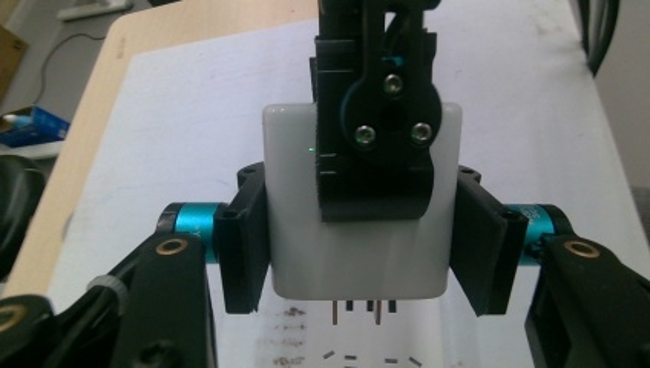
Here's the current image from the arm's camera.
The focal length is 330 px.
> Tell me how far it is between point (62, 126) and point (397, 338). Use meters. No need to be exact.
1.79 meters
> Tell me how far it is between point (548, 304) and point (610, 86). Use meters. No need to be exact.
0.29 meters
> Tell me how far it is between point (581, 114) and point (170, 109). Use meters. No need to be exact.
0.39 meters
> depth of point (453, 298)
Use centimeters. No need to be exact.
23 centimeters
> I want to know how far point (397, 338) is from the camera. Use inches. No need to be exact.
8 inches
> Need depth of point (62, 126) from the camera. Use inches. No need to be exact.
58 inches
